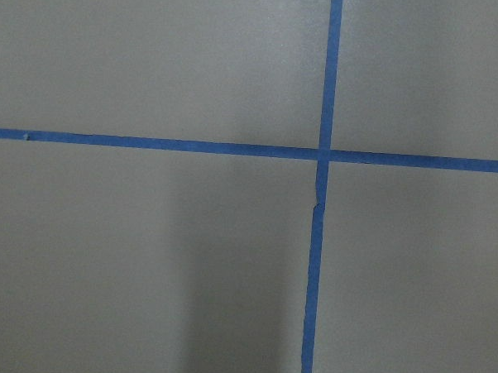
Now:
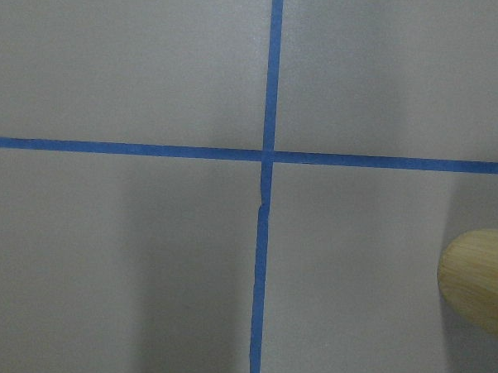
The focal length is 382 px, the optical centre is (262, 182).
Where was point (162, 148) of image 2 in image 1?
[217, 145]
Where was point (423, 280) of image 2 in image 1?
[486, 288]
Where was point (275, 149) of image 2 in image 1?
[331, 148]
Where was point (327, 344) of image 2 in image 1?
[382, 349]
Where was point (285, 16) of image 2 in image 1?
[345, 12]
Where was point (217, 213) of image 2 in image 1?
[271, 212]
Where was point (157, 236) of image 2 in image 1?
[211, 232]
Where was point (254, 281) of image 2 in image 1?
[307, 282]
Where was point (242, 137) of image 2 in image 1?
[298, 135]
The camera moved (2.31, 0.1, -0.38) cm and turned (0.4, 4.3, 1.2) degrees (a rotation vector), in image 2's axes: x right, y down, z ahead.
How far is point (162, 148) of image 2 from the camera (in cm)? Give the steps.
Same point in image 1: (217, 145)
Lens distortion: small
With the camera's turn undone = (217, 145) rotated by (-0.4, -4.3, -1.2) degrees = (187, 149)
Disparity in x = 187 - 162 = 25 px
Pixels from centre = 187 - 262 = -75 px
Depth = (focal length * move right - pixels from centre * move ahead) / disparity = (382 * 2.31 - (-75) * (-0.38)) / 25 = (882.42 - 28.5) / 25 = 853.92 / 25 = 34.2 cm
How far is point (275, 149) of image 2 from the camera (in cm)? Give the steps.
Same point in image 1: (331, 148)
Lens distortion: small
With the camera's turn undone = (331, 148) rotated by (-0.4, -4.3, -1.2) degrees = (301, 150)
Disparity in x = 301 - 275 = 26 px
Pixels from centre = 301 - 262 = 39 px
Depth = (focal length * move right - pixels from centre * move ahead) / disparity = (382 * 2.31 - 39 * (-0.38)) / 26 = (882.42 - (-14.82)) / 26 = 897.24 / 26 = 34.5 cm
